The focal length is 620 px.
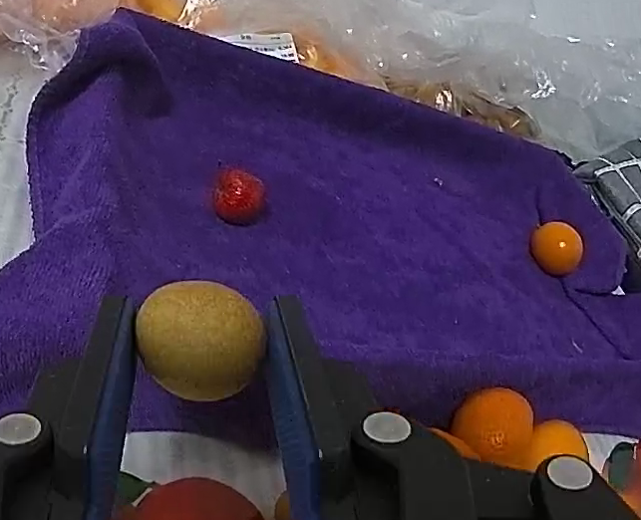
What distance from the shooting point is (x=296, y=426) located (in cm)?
8.9

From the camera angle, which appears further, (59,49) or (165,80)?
(165,80)

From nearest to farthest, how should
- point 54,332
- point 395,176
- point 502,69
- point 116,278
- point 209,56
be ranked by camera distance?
point 54,332, point 116,278, point 209,56, point 395,176, point 502,69

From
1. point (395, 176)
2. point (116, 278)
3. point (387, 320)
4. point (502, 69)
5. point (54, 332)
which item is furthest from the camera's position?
point (502, 69)

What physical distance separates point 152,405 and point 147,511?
0.107 ft

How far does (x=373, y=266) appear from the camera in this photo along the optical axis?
289 millimetres

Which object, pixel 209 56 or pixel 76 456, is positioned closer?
pixel 76 456

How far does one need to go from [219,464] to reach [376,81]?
0.949 feet

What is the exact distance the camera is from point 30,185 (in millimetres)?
218

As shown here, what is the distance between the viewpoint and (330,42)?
0.384 meters

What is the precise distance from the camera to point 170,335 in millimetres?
110

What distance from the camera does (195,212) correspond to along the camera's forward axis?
25.8cm

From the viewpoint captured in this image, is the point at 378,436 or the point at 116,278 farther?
the point at 116,278

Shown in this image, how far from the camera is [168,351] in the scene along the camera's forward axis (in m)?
0.110

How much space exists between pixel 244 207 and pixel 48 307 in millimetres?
118

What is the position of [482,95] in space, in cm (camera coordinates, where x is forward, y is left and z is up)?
(43.0, -12.3, 11.6)

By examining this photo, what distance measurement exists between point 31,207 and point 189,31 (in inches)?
5.81

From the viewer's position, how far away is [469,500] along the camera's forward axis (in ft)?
0.240

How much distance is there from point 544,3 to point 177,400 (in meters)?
0.489

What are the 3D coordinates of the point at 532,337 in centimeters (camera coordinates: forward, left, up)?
(30.6, -11.1, -4.3)

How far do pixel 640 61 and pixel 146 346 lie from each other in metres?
0.512

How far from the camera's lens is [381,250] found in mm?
303

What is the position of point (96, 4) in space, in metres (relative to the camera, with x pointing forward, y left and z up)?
(0.290, 0.118, 0.136)
